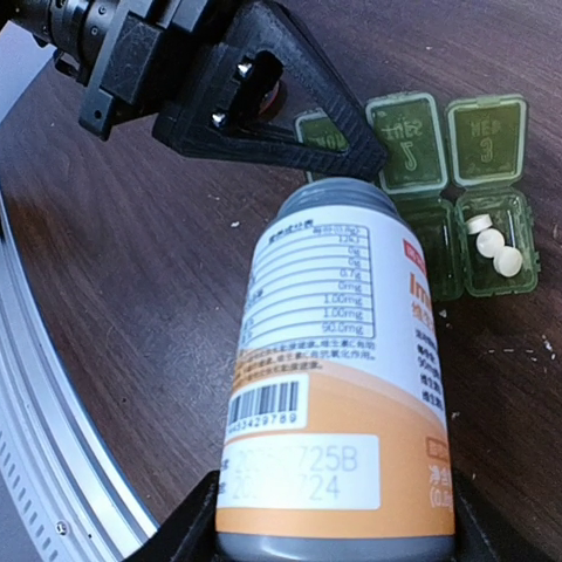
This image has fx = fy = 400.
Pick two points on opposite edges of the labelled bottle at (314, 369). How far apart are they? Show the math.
True size ≈ 4.5 cm
Edge pixels: (235, 369), (439, 369)
Size in the image = 439 − 235 = 204 px
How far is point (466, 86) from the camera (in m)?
0.199
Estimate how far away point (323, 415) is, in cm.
6.8
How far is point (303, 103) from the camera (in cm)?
22.9
